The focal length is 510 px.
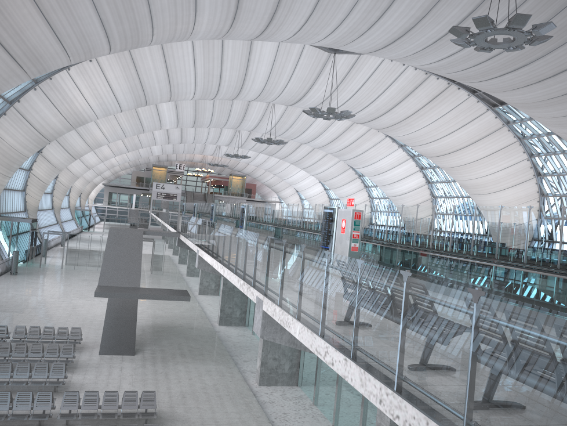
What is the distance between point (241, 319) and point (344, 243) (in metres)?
16.3

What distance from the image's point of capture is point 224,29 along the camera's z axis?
27.2m

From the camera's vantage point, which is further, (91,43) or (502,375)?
(91,43)

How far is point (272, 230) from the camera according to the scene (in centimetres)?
2742

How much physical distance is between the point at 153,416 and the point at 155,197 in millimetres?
15280

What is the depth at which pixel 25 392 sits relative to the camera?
1432cm

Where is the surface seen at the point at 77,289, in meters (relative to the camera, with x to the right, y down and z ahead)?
(-14.18, 5.30, 35.53)

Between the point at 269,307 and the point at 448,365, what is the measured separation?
17.0 ft

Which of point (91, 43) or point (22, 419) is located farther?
point (91, 43)

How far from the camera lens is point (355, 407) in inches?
594

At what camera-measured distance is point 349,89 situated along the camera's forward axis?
143 ft

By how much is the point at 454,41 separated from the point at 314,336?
18.5m

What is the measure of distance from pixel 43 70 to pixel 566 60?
2767 cm

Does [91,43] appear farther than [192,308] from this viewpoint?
No

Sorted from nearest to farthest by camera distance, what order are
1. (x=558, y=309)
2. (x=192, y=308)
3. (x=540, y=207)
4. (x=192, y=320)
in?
(x=558, y=309)
(x=540, y=207)
(x=192, y=320)
(x=192, y=308)

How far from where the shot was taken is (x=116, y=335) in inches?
892

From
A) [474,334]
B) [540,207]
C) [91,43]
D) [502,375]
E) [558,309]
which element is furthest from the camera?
[91,43]

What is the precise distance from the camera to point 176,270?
168ft

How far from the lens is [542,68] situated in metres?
29.6

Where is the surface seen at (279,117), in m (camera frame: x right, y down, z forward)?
(-0.44, -11.27, 60.71)

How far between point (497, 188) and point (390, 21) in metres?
29.3

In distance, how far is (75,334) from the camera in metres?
21.7

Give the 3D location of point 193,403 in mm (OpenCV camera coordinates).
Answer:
(-2957, 6269, 17000)
